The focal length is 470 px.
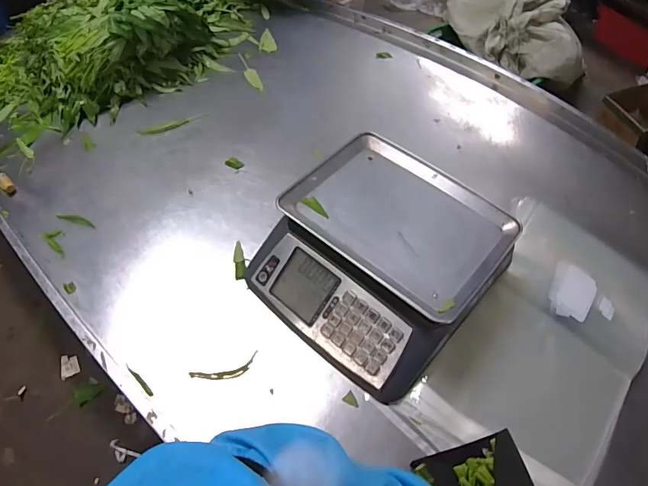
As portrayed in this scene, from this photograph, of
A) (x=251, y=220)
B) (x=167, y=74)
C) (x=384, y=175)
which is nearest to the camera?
(x=384, y=175)

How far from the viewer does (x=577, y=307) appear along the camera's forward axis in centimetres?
69.7

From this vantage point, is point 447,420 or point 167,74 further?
point 167,74

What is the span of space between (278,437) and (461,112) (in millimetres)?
877

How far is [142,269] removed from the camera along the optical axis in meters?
0.787

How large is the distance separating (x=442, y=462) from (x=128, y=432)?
1044mm

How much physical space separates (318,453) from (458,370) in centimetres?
37.7

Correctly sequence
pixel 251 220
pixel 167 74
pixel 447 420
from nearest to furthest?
pixel 447 420, pixel 251 220, pixel 167 74

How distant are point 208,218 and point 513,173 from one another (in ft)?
2.020

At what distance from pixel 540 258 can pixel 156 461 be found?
71.9 centimetres

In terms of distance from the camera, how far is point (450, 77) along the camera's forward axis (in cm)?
109.1

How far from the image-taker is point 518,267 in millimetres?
758

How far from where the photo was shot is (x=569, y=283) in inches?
28.67

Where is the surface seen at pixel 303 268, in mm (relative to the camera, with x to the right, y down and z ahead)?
(-32, 38, 715)

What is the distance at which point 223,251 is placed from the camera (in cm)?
81.3

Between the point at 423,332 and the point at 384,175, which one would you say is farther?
the point at 384,175

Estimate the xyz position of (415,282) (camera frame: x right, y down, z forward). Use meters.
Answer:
(0.128, 0.053, 0.645)

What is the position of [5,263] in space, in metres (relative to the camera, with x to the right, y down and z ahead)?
(-1.388, 0.060, 1.717)

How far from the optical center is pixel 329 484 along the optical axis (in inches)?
13.14

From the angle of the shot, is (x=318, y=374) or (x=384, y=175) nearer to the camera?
(x=318, y=374)

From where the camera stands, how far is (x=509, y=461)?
523mm

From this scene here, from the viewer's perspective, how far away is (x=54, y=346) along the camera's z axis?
1.469 meters

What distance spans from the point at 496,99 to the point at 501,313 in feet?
1.913
